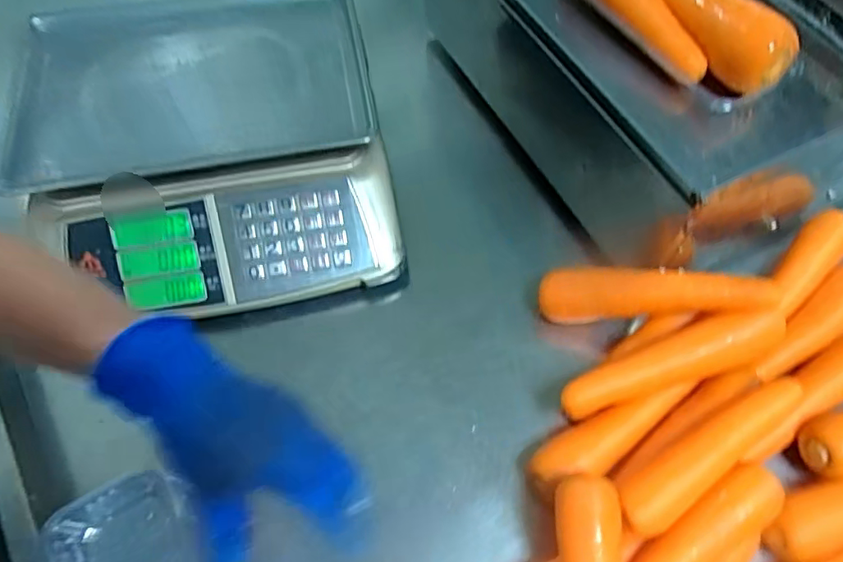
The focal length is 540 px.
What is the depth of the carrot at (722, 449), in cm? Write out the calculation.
Endpoints: (626, 523), (793, 379)
Real size ≈ 16.8 cm
Apparent size = √((793 - 626)² + (523 - 379)²) = 221 px
Distance = focal length · real size / apparent size = 540 · 16.8 / 221 = 41.0 cm
